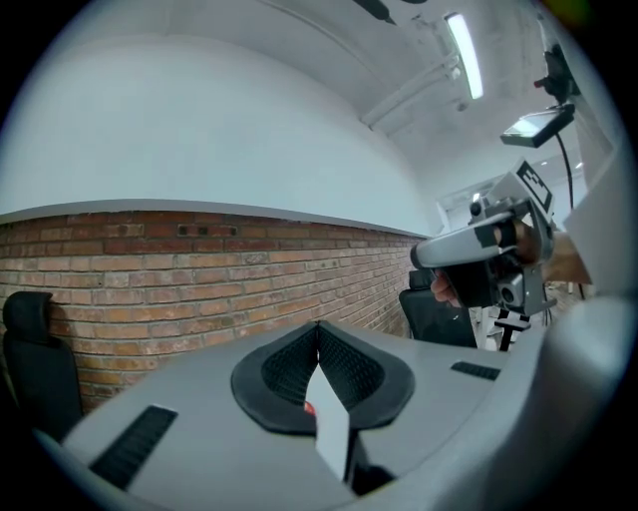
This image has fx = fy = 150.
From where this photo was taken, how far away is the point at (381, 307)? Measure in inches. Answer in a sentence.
The range from the camera to the point at (381, 307) is 42.2 in.

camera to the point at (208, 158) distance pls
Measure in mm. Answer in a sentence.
From where the picture was taken, the point at (208, 158) is about 396 mm away.

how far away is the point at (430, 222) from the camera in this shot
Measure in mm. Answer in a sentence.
The distance from the camera to the point at (430, 222) is 2457 mm.

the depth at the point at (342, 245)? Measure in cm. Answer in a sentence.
The range from the camera to the point at (342, 245) is 92.6 cm.

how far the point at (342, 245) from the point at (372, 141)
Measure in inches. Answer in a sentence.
The point at (372, 141) lies at a distance from the point at (342, 245) of about 54.9 in.

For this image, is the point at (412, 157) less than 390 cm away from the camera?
yep

